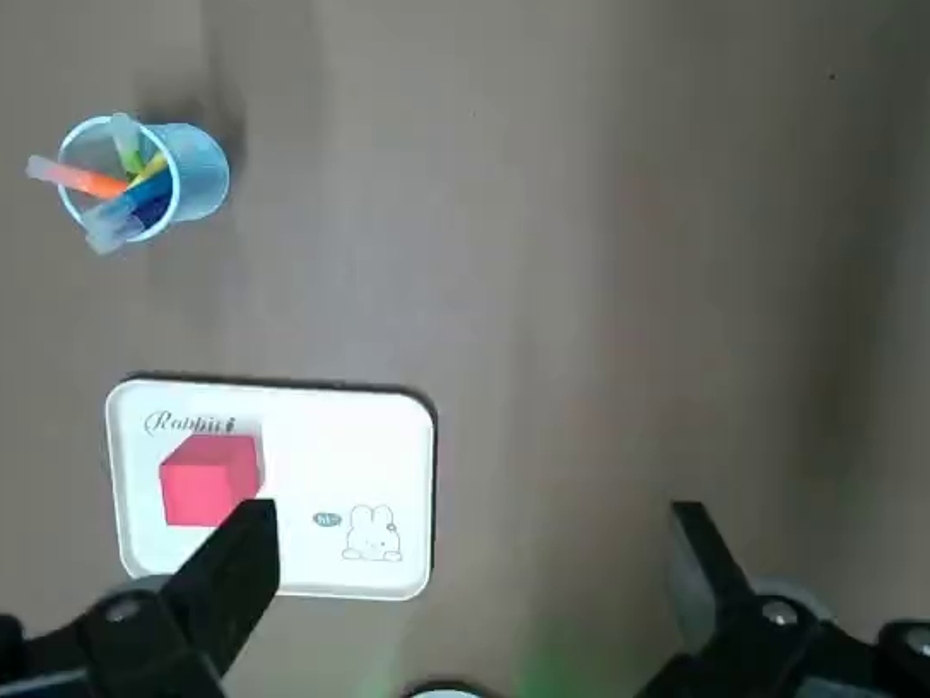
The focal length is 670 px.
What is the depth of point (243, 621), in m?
0.127
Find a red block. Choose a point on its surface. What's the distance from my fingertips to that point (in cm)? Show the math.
Where the fingertips would meet: at (477, 512), depth ≈ 15.6 cm
Red block: at (211, 483), depth ≈ 57.3 cm
Forward = object depth - fingertip depth = 57.3 - 15.6 = 41.7 cm
Right of the fingertips ≈ -25.3 cm
Down from the fingertips ≈ 11.1 cm
Distance = √(forward² + right² + down²) = √(41.7² + (-25.3)² + 11.1²) = 50.0 cm
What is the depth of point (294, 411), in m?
0.621
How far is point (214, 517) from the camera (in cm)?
58.2
